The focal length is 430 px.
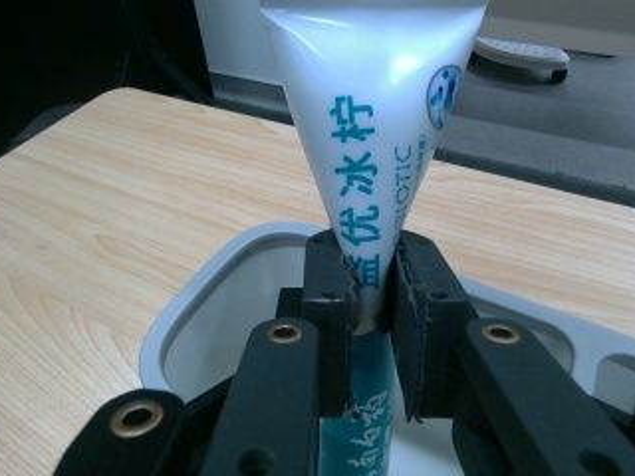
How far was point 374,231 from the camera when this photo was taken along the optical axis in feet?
0.28

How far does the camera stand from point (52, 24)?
1.23 m

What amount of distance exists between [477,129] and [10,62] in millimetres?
1365

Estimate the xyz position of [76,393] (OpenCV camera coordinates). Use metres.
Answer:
(-0.131, 0.085, 0.237)

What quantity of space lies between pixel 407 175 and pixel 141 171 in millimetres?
335

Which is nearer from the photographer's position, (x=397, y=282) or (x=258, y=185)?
(x=397, y=282)

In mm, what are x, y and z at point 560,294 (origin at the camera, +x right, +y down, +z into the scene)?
(150, 35, 261)

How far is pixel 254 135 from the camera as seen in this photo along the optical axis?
15.53 inches

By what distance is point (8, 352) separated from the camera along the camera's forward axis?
259 mm

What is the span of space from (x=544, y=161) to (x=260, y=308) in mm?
1301

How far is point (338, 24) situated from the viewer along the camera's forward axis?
0.250 ft

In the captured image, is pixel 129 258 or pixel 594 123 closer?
pixel 129 258

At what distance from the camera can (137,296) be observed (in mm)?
279

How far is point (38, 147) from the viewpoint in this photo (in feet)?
1.32

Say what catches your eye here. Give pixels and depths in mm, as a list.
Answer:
- glossy white plastic tube [376, 127]: 77 mm

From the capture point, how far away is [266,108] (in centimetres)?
147.1

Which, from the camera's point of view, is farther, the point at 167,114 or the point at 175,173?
the point at 167,114

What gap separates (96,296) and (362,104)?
10.28 inches
